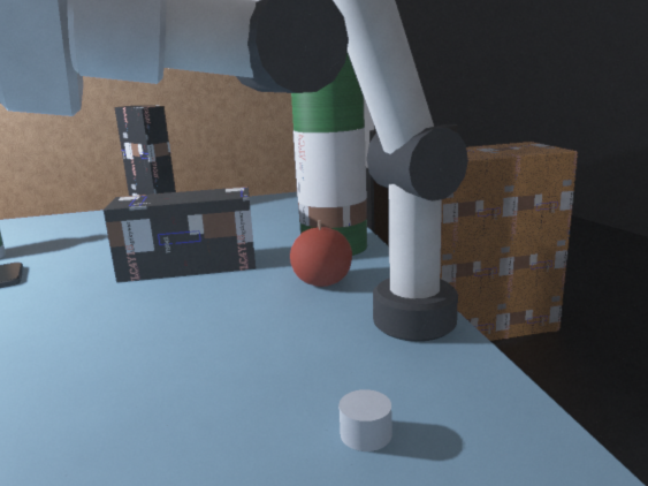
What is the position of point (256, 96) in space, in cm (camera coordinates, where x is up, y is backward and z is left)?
(31.4, -114.6, 14.5)

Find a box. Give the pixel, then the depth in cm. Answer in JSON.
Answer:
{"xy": [180, 234], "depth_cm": 61.8}

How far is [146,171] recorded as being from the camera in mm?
860

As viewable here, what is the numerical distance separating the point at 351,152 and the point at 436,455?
0.392 meters

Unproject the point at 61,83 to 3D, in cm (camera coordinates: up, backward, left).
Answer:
(9.1, -30.3, 14.9)

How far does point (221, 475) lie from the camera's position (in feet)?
1.043

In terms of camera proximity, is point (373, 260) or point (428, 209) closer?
point (428, 209)

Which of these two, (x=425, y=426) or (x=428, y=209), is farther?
(x=428, y=209)

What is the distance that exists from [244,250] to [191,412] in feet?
0.922

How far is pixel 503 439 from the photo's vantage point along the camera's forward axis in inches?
13.28

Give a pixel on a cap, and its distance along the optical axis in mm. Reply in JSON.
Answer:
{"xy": [365, 420], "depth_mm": 325}

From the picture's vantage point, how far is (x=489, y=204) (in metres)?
1.800

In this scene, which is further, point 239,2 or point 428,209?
point 428,209

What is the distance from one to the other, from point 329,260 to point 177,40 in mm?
304

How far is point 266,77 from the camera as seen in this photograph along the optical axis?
0.999 ft

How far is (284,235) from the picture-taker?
0.772 meters

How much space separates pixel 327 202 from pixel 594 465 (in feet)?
1.344

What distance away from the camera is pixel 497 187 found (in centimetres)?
178.7

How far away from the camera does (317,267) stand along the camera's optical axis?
553 millimetres
